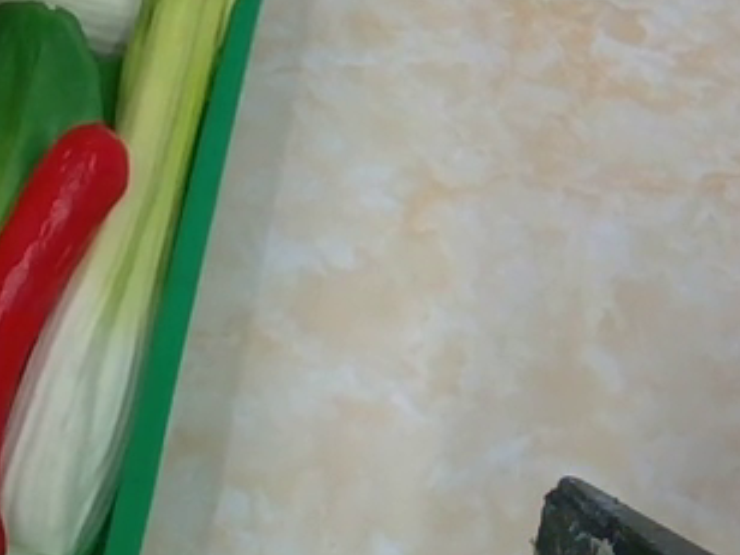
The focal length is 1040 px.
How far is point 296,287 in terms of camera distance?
18.27 inches

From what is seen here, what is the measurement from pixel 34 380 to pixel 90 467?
0.037 meters

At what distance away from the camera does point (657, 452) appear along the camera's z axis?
0.459m

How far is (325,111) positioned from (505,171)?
92 millimetres

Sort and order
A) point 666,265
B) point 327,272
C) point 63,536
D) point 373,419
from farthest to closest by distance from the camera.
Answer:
point 666,265 > point 327,272 > point 373,419 > point 63,536

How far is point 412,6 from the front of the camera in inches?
22.08

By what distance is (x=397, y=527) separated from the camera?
418mm

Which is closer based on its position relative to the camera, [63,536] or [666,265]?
[63,536]

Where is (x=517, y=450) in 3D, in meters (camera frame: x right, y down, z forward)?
(0.061, 0.073, 0.446)

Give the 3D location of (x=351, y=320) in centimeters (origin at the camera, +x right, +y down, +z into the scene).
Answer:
(-0.9, 1.9, 46.1)

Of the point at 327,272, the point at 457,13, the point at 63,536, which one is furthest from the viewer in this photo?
the point at 457,13

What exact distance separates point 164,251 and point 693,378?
0.798 ft

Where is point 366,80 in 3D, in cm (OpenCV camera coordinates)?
(-0.4, -9.7, 53.0)

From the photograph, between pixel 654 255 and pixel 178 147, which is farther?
pixel 654 255

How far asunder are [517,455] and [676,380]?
0.280 ft

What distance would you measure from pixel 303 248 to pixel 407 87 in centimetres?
11.0

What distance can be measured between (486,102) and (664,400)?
0.559 feet

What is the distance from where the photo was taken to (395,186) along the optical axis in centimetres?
50.2

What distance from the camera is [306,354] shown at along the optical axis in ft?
1.471

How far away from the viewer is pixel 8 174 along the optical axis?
1.232 ft

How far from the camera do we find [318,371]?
0.445 m

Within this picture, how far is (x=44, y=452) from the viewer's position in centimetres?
34.6

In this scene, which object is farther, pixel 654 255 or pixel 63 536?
pixel 654 255
